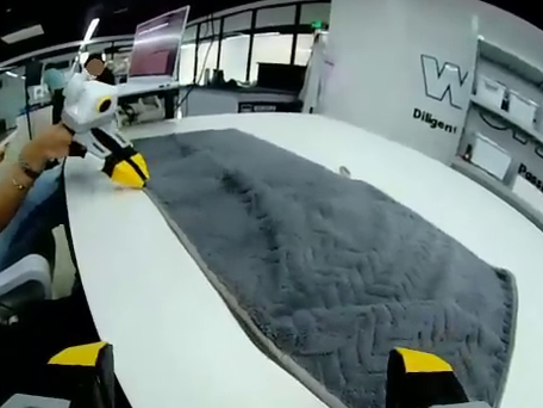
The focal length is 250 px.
Input: Can you tell how far pixel [255, 24] is from the camera?
Output: 384.2 cm
Input: Can the camera see the towel right now? Answer yes or no.
Output: yes
Input: Pick the farther one: pixel [249, 206] or pixel [143, 306].
Output: pixel [249, 206]
